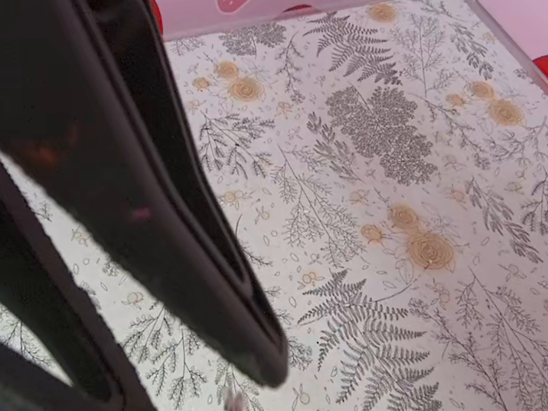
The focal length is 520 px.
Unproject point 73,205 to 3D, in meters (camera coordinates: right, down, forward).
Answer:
(-0.024, 0.000, 0.060)

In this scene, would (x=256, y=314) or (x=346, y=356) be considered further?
(x=346, y=356)

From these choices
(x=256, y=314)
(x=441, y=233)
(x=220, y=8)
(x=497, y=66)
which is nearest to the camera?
(x=256, y=314)

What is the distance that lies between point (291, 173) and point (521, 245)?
0.776ft

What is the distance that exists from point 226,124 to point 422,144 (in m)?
0.221

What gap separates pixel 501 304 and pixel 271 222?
0.734ft

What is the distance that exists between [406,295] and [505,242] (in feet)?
0.397

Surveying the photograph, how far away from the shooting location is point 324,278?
485mm

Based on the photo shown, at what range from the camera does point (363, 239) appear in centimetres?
51.3

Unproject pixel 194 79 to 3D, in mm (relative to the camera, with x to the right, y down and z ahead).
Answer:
(-100, -142, 635)

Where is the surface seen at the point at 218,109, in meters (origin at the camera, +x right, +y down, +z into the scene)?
(-0.068, -0.104, 0.609)

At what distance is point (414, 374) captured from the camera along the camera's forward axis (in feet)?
1.429

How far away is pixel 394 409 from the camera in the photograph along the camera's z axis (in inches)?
16.40

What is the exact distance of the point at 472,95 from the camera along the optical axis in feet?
2.128

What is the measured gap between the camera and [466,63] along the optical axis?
2.238ft

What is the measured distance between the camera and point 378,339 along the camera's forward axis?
17.79 inches

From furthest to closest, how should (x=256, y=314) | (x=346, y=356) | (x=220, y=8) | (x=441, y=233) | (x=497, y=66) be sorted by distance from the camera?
(x=220, y=8) > (x=497, y=66) > (x=441, y=233) > (x=346, y=356) > (x=256, y=314)

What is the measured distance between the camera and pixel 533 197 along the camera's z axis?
1.834ft

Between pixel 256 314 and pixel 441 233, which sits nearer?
pixel 256 314

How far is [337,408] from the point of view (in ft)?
1.354

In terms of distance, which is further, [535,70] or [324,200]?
[535,70]

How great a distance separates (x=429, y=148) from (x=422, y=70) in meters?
0.128

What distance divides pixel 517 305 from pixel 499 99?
0.869ft
